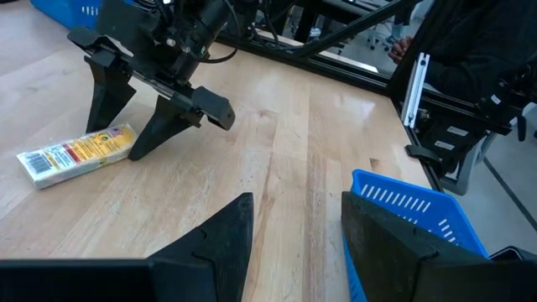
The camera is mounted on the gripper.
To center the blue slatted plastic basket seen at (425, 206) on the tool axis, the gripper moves 14.7 centimeters to the right and 8.9 centimeters down.
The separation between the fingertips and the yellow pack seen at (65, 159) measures 22.4 centimeters.
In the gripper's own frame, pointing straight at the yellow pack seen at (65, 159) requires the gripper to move down.
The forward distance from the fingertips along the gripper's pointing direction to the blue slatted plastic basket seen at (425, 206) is 14.3 centimeters.
